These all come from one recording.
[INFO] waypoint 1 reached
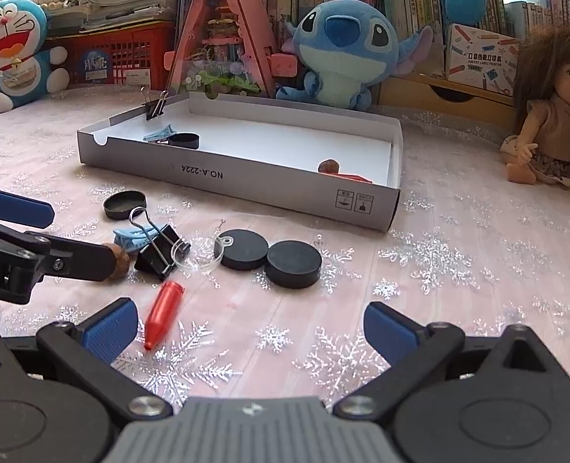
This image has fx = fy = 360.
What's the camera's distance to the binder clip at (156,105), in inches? 16.0
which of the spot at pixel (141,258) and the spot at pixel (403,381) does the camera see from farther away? spot at pixel (141,258)
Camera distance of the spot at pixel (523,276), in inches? 8.7
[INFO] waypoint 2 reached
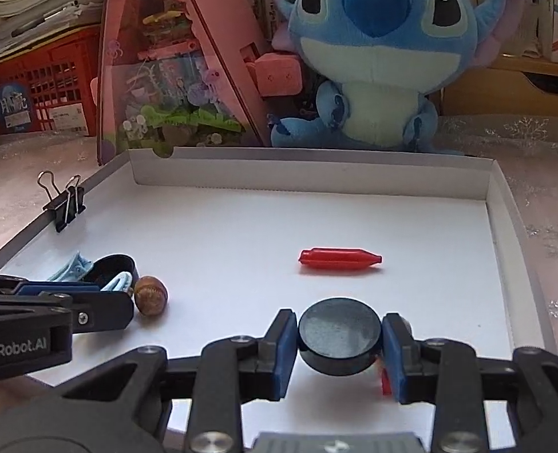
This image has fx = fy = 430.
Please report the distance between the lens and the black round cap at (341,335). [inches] 5.2
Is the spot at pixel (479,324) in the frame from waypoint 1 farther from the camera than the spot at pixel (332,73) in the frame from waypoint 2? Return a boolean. False
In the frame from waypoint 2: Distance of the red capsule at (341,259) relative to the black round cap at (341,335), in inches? 4.1
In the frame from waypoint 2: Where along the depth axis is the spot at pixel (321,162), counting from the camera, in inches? 11.9
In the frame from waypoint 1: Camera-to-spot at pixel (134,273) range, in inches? 7.8
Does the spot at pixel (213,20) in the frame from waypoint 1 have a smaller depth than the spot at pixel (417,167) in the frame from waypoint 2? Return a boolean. False
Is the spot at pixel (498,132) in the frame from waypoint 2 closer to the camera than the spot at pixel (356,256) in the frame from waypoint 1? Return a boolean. False
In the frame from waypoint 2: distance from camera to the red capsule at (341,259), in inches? 9.1
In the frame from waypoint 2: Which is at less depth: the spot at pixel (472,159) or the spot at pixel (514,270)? spot at pixel (514,270)
